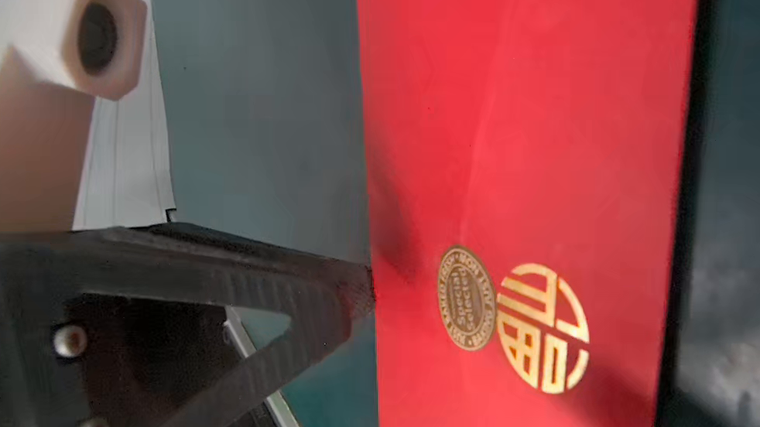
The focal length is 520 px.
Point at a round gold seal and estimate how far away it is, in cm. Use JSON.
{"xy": [465, 289], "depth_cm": 13.1}
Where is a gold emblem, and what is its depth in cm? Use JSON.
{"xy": [542, 337], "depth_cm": 11.1}
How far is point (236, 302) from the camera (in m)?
0.124
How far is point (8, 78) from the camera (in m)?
0.129
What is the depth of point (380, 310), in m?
0.172
